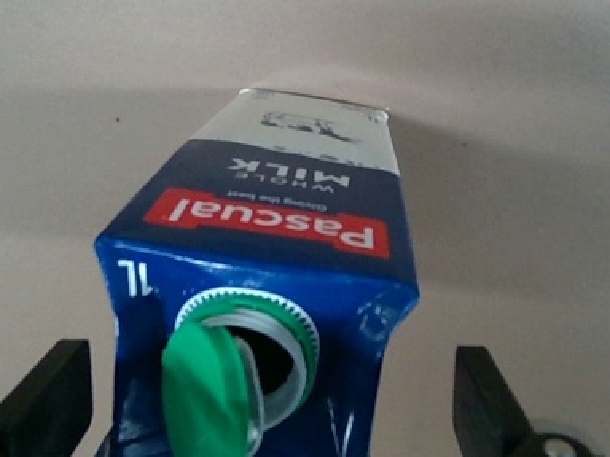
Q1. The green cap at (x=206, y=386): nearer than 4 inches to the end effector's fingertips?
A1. yes

